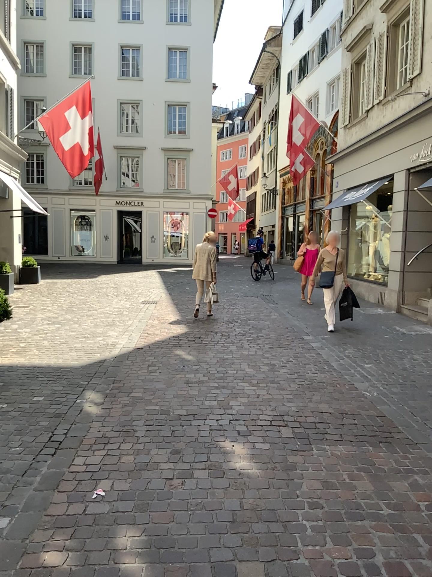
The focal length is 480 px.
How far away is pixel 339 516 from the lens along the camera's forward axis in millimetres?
2666

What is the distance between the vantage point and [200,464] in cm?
321

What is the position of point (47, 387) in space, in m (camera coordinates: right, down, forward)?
(-1.67, 0.99, 4.73)

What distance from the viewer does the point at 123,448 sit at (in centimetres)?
345

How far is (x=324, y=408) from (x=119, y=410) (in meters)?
1.82

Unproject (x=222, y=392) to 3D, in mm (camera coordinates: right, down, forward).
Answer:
(57, 1021, 4656)

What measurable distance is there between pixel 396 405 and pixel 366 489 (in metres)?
1.65

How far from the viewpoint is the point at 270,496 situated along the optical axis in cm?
285

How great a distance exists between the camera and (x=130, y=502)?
276 cm

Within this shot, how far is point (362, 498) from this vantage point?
9.37ft

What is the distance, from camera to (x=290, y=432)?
3.76 metres

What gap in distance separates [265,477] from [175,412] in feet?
4.15

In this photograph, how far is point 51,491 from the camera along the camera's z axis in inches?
114

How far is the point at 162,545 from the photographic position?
2.39 metres

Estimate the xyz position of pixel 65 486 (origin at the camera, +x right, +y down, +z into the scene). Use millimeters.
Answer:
(-934, 1230, 2955)
